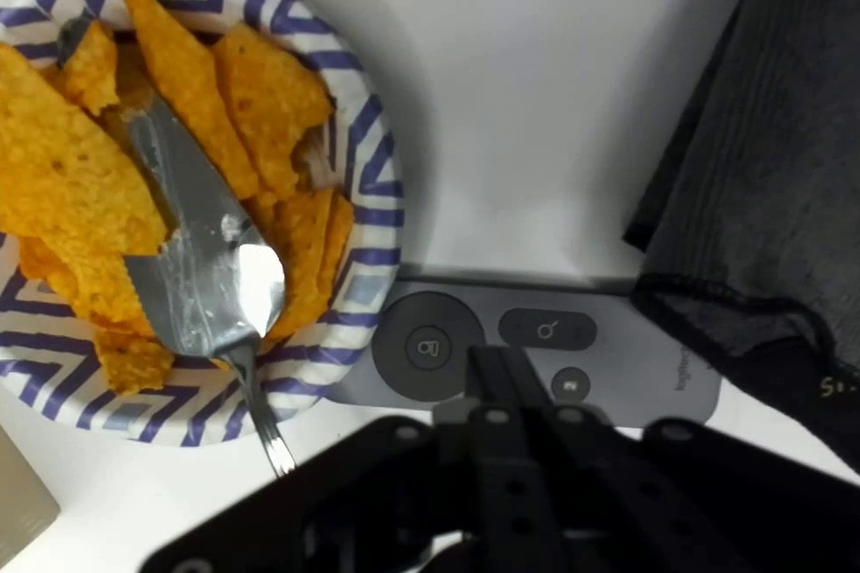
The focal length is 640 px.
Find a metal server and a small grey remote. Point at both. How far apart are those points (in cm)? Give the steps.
Metal server: pixel (205, 263), depth ≈ 20.0 cm
Small grey remote: pixel (634, 358), depth ≈ 21.6 cm
Gap in the image plane ≈ 14.3 cm
Depth gap = 21.6 - 20.0 = 1.6 cm
Total distance = sqrt(gap in the image plane^2 + depth gap^2) = sqrt(14.3^2 + 1.6^2) = 14.4 cm
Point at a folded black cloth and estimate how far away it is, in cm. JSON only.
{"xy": [800, 176], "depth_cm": 17.5}
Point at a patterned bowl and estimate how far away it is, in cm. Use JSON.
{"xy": [376, 219], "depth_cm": 18.5}
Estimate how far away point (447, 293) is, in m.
0.218
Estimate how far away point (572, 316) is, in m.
0.216
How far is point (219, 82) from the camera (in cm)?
19.0
